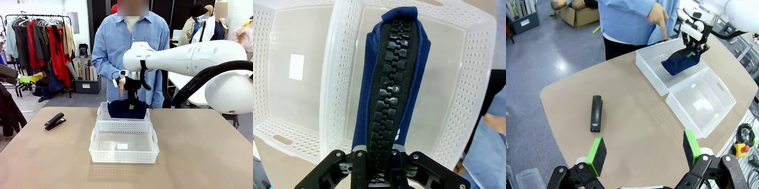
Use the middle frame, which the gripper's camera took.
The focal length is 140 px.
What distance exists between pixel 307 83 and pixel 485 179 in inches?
18.04

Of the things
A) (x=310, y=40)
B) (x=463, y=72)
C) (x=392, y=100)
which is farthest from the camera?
(x=310, y=40)

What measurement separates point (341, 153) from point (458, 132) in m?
0.175

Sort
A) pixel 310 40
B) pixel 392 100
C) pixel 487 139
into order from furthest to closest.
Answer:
pixel 487 139
pixel 310 40
pixel 392 100

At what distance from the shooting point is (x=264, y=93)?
0.873ft

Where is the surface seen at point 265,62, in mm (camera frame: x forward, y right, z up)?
(248, -260, 80)

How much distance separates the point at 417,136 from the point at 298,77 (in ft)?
0.855

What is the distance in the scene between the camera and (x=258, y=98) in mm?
248

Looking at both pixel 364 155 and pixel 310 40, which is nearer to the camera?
pixel 364 155

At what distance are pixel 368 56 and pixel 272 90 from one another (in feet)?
0.905

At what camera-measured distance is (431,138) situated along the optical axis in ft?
0.843

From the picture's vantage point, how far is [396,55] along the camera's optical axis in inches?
3.28

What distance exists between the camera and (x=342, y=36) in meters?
0.179

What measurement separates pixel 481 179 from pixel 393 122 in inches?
13.57

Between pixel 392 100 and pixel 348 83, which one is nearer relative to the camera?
pixel 392 100

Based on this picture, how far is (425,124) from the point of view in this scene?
253mm

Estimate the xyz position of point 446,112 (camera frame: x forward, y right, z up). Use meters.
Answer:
(0.239, 0.121, -0.028)

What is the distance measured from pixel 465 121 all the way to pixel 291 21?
36.5cm

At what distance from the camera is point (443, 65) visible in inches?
8.80

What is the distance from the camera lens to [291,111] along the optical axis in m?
0.277

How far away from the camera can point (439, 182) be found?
8.4 cm

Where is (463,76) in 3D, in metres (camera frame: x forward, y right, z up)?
(0.205, 0.136, 0.034)

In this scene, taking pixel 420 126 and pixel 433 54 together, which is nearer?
pixel 433 54
